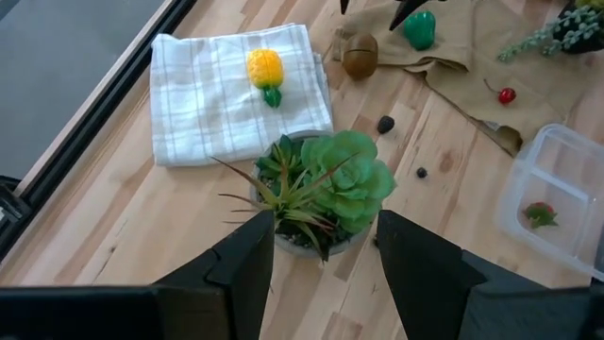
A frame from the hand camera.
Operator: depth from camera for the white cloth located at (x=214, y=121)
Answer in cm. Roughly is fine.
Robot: ~43 centimetres.
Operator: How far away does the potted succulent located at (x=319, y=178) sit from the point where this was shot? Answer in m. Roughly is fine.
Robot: ~0.26 metres.
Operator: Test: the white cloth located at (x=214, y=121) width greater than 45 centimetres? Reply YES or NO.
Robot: NO.
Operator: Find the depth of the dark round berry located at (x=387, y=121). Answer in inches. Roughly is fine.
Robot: ~18 inches.
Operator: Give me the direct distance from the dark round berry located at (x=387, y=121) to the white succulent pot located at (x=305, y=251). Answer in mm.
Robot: ~246 millimetres.
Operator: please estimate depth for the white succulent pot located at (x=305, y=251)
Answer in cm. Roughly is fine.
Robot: ~30 centimetres.
